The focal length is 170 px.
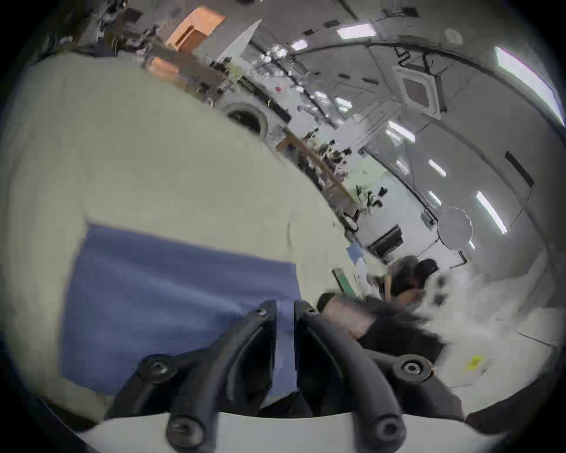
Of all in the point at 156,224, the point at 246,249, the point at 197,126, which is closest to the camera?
the point at 156,224

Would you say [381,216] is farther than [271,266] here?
Yes

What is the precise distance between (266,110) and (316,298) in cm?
137.4

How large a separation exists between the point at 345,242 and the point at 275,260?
63.7cm

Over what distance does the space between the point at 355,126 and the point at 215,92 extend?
6260 mm

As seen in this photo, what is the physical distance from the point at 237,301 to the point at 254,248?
0.378 ft

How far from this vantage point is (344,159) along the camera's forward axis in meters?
4.05

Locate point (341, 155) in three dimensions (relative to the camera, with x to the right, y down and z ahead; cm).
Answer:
(155.2, -191.6, 405.3)

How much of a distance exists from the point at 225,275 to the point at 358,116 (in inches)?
296.75

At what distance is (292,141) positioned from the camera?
1414 millimetres

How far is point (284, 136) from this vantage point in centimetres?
142.2

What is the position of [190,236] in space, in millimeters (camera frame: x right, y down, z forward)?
(-125, 13, 204)

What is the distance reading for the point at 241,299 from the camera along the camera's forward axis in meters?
0.20

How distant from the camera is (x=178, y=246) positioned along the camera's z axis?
0.574ft

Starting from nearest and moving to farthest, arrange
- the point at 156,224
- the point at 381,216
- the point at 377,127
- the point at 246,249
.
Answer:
the point at 156,224, the point at 246,249, the point at 381,216, the point at 377,127

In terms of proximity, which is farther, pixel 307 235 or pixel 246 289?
pixel 307 235

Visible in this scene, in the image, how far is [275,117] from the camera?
3.958ft

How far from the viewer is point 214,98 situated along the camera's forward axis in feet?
3.43

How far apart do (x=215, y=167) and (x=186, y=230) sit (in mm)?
217

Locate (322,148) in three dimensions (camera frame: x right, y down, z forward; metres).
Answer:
(1.309, -2.667, 5.187)

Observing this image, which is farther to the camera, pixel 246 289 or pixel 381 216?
pixel 381 216

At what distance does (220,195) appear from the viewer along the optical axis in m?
0.31

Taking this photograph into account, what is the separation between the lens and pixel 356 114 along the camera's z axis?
544.2 centimetres
